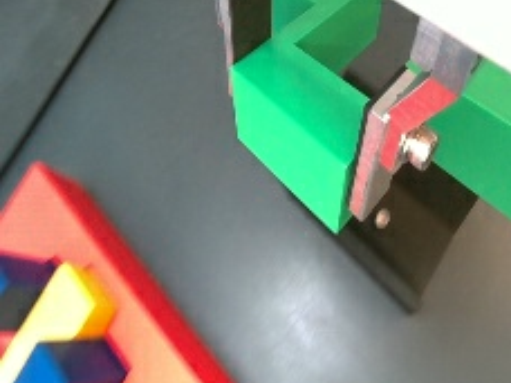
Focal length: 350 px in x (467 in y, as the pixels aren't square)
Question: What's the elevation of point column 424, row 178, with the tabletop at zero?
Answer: approximately 2.0 cm

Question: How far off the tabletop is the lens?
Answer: approximately 29.0 cm

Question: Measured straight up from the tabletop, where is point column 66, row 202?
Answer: approximately 5.4 cm

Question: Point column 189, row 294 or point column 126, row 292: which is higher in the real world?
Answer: point column 126, row 292

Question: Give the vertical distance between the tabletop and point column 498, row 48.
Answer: approximately 22.6 cm

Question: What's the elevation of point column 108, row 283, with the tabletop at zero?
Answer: approximately 5.5 cm

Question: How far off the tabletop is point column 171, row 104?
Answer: approximately 0.0 cm

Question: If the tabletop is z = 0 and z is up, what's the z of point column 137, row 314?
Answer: approximately 5.5 cm

